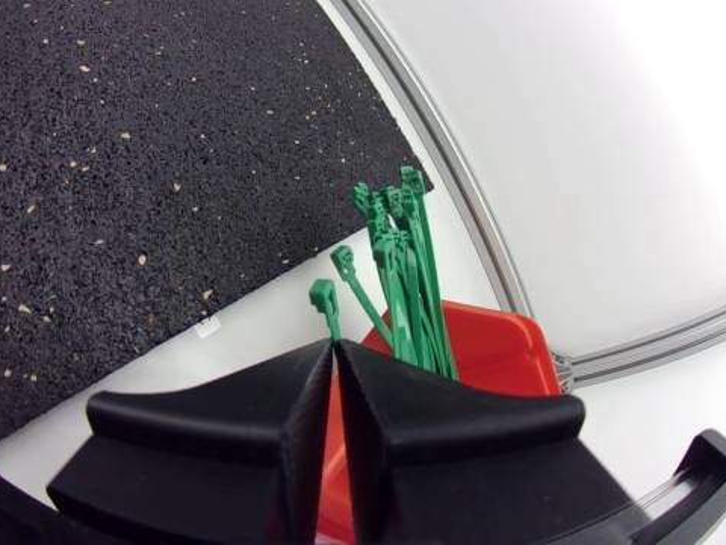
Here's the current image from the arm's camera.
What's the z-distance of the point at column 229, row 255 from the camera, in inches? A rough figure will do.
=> About 7in
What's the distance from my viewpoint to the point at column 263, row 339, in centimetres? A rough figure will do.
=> About 19cm
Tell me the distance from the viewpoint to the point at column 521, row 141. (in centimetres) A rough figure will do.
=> About 43cm
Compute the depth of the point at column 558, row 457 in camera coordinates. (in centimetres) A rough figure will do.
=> About 4cm
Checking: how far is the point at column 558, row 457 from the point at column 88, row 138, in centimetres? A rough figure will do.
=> About 21cm
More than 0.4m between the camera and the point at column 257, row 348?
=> No
